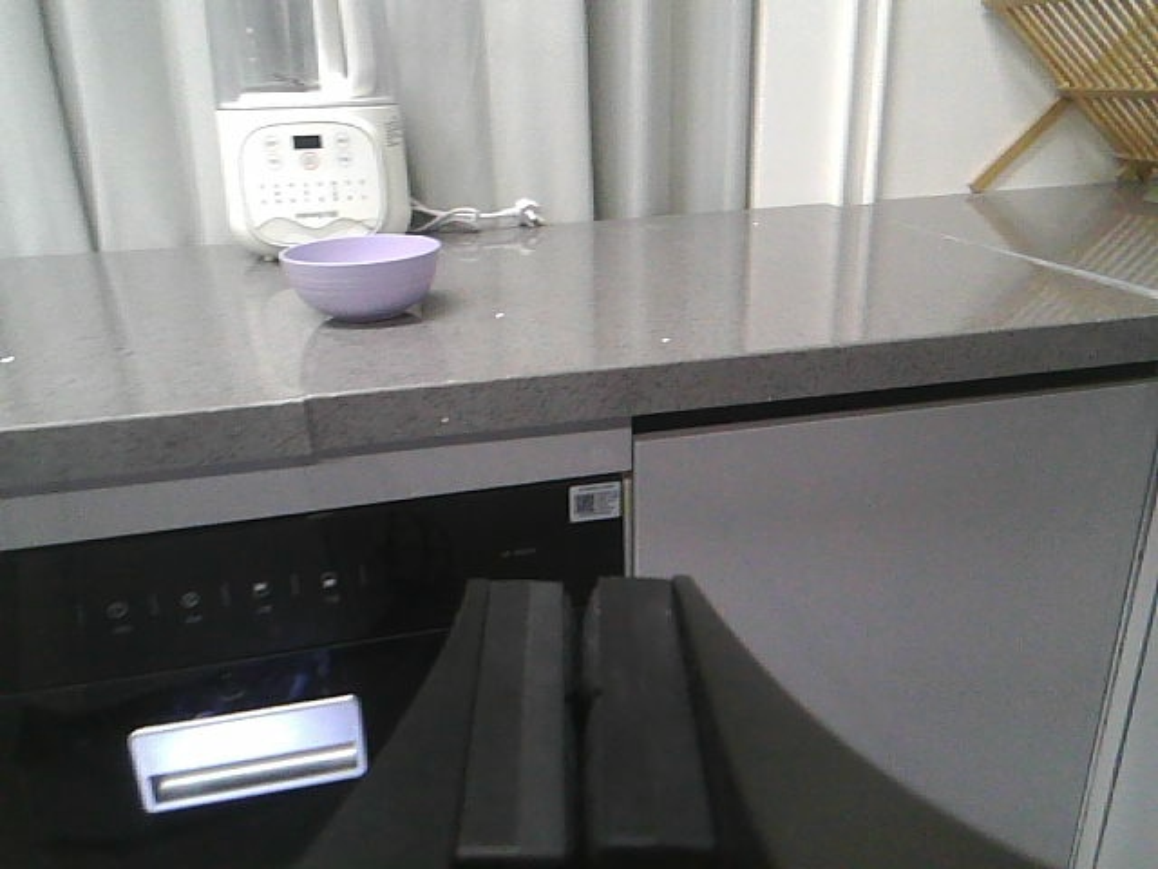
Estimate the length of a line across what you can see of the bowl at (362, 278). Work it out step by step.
True size ~ 11.5 cm
Endpoints: (292, 285), (433, 272)
Apparent size = sqrt((433 - 292)**2 + (285 - 272)**2) = 142 px
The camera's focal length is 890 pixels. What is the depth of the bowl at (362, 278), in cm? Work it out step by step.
Distance = focal length * true size / apparent size = 890 * 11.5 / 142 = 72.1 cm
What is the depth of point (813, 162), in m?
1.28
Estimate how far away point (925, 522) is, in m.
0.74
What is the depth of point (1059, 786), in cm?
87.6
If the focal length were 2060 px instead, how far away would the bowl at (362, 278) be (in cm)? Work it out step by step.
Distance = focal length * true size / apparent size = 2060 * 11.5 / 142 = 166.8 cm
